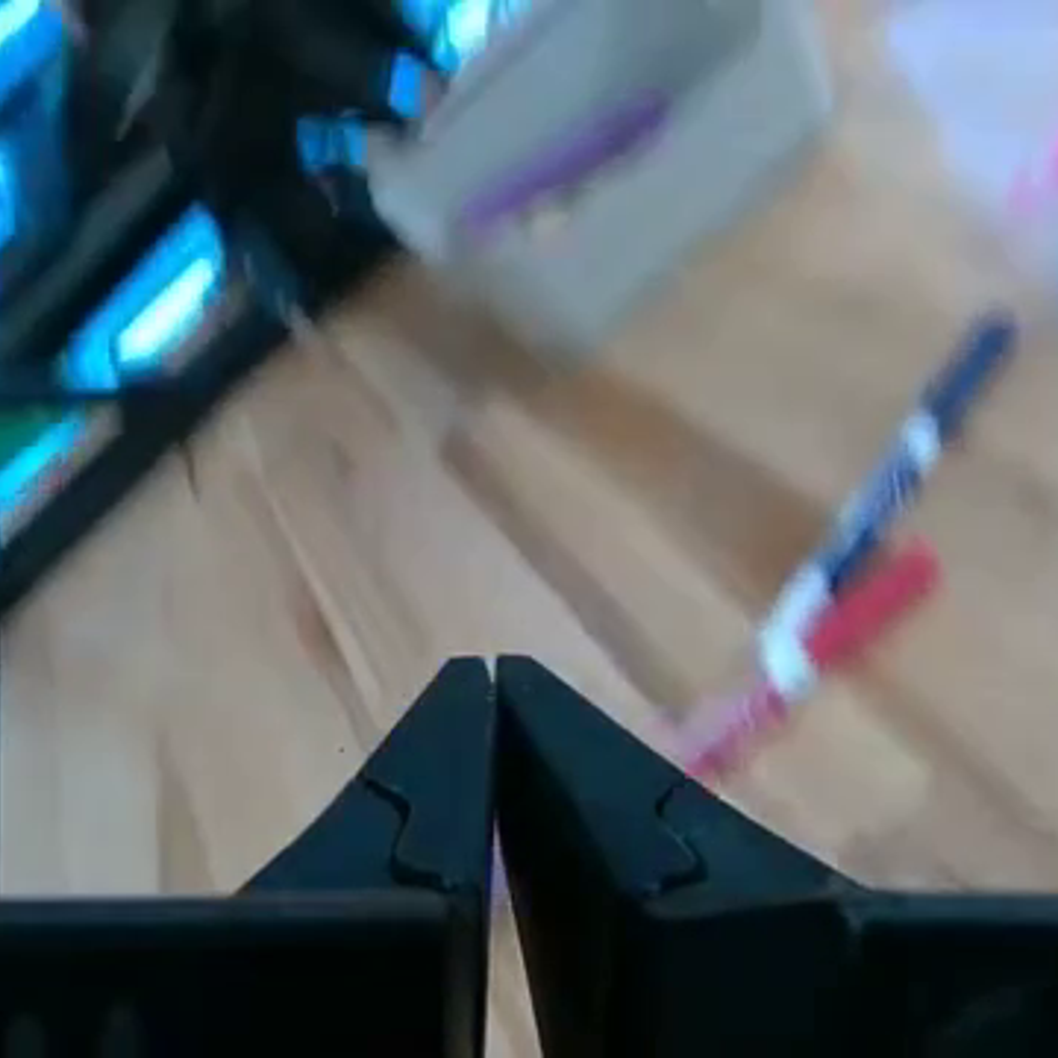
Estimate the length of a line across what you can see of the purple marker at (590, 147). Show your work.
Real span ≈ 12.7 cm
Endpoints: (464, 227), (668, 99)
Span in pixels = √((668 - 464)² + (227 - 99)²) = 241 px
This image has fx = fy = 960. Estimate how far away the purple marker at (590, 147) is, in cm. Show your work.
Depth = focal length × real span / span in pixels = 960 × 12.7 / 241 = 50.6 cm
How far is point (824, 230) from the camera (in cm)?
39.2
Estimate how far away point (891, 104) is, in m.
0.411
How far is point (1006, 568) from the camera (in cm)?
26.6
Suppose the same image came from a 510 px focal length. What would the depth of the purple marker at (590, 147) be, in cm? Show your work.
Depth = focal length × real span / span in pixels = 510 × 12.7 / 241 = 26.9 cm
